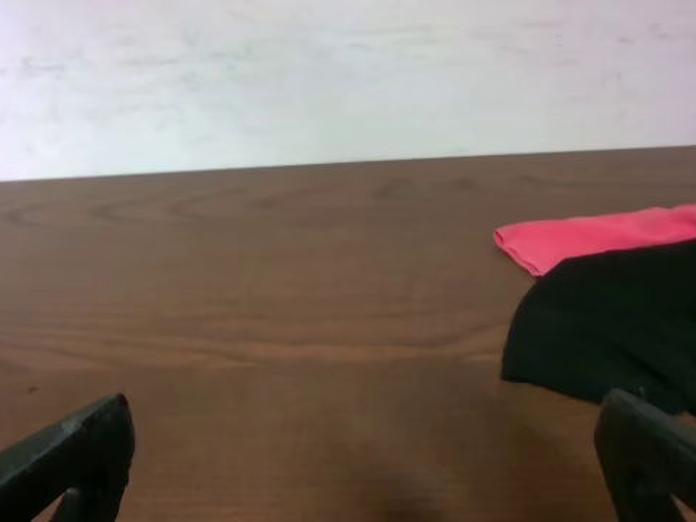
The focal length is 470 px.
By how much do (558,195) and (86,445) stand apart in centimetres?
50.6

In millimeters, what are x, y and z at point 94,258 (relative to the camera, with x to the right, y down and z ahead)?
(-247, -2, 465)

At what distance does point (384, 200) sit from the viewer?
1.701ft

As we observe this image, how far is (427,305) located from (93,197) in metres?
0.443

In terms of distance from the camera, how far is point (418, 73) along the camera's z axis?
548mm

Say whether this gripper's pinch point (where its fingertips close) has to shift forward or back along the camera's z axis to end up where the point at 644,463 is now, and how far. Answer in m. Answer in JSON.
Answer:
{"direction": "back", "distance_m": 0.020}

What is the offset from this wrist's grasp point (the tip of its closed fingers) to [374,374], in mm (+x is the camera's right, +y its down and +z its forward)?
(16, 42, 222)

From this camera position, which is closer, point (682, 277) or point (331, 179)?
point (682, 277)

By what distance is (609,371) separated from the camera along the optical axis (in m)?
0.281

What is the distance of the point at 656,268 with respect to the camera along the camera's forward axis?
1.164 feet

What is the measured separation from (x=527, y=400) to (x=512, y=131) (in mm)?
395

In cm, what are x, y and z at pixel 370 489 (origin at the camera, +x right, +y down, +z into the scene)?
(1.2, 12.3, 25.2)

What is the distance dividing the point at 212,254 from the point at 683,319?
0.390 m

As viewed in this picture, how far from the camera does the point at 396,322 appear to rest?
35.8cm

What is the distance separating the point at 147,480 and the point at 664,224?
1.482 ft

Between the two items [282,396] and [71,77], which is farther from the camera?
[71,77]

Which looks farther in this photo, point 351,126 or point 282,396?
point 351,126

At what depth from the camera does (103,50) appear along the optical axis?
1.816ft

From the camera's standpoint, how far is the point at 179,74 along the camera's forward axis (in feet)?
1.856

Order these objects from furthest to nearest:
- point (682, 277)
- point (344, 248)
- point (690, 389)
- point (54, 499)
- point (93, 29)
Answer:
point (93, 29)
point (344, 248)
point (682, 277)
point (690, 389)
point (54, 499)

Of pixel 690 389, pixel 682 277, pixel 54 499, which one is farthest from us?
pixel 682 277

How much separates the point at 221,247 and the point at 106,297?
11.0 centimetres

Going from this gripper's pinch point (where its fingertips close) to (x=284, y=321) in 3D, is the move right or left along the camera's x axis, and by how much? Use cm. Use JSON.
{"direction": "left", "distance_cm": 5.1}

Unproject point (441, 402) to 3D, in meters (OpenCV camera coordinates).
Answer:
(0.059, 0.089, 0.294)

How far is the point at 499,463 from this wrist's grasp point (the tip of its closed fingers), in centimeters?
19.7

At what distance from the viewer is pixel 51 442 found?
7.6 cm

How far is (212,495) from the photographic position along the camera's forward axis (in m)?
0.258
